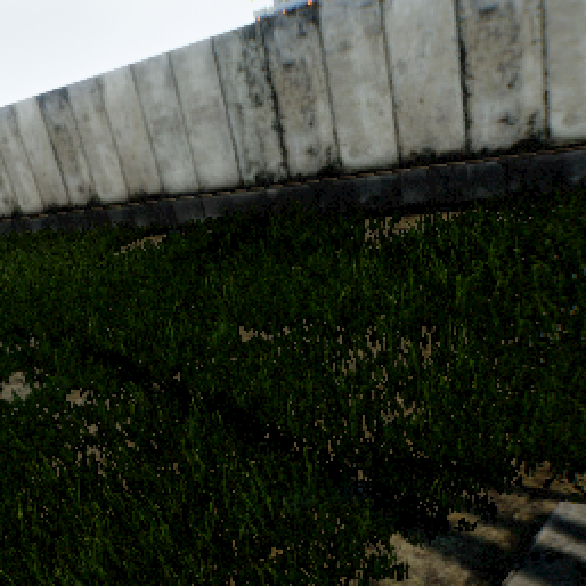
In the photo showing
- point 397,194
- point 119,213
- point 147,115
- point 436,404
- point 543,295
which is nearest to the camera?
point 436,404

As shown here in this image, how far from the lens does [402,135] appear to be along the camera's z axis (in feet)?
46.2

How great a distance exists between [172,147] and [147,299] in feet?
22.6

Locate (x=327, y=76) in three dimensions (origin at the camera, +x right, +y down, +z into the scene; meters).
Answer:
(0.48, -3.77, 14.49)

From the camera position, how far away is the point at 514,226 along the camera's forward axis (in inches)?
422

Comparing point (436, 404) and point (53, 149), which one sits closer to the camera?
point (436, 404)

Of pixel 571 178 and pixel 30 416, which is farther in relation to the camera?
pixel 571 178

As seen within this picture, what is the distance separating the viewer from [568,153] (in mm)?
12640

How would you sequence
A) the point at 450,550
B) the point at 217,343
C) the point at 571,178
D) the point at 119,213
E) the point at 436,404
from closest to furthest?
the point at 450,550, the point at 436,404, the point at 217,343, the point at 571,178, the point at 119,213

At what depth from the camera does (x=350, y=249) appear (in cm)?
1266

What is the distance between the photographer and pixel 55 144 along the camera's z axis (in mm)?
19438

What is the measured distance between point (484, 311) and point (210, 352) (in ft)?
10.5

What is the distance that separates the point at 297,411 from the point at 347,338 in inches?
72.6

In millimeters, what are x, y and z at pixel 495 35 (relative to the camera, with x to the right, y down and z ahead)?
(2910, -3729, 12722)

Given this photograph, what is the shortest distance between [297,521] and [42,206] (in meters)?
17.6

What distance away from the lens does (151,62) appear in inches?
657

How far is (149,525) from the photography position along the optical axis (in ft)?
18.1

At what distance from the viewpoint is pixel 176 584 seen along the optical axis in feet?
15.6

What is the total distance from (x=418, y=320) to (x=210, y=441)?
2913 mm

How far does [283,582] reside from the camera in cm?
487

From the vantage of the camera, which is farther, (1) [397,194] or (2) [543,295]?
(1) [397,194]

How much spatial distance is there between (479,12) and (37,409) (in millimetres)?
8977

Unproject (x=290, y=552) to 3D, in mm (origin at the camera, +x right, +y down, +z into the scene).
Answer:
(-8, 1863, 5080)
